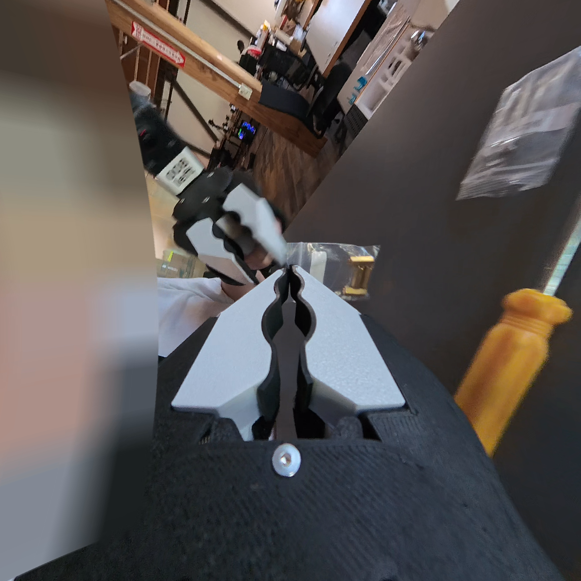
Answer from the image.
- What depth would a depth sensor at the camera report for the table @ column 408, row 188 in inches?
- 6.6in.
- For this image, determine the depth of the spot at column 415, row 446. I need it in inches.
- 2.2in.
- I'd like the distance from the camera to the screwdriver @ column 509, row 352. I need it in inches.
- 3.4in.
- how much farther is the spot at column 519, row 140 compared to the spot at column 422, row 564
I need it in inches.
- 2.9in.
- What distance is there between the spot at column 225, row 218 and the screwdriver @ column 509, row 352 in inches?
- 8.7in.
- Tell me the distance from the viewpoint to the spot at column 225, row 218. I need it in inches.
- 9.2in.
- Which one is more in the foreground, the spot at column 378, row 393 or the spot at column 330, row 112?
- The spot at column 378, row 393.
- what depth is the spot at column 573, row 557 at
I need it in inches.
- 2.8in.
